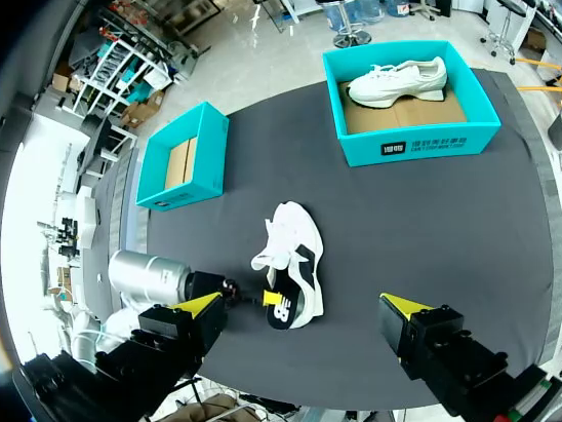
what depth is the spot at pixel (311, 257) at
(in cm) Number only.
47.2
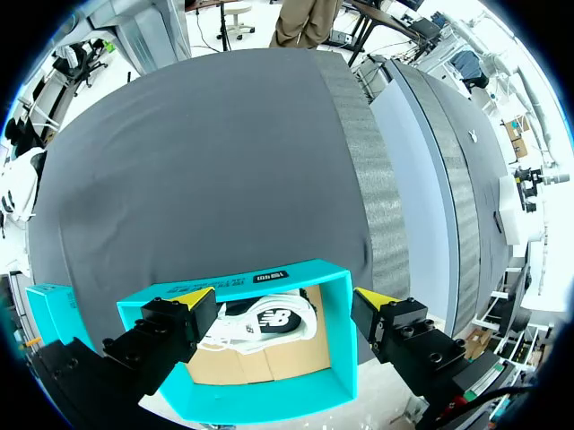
what depth is the spot at pixel (226, 263) at
(in cm) Number only.
35.6
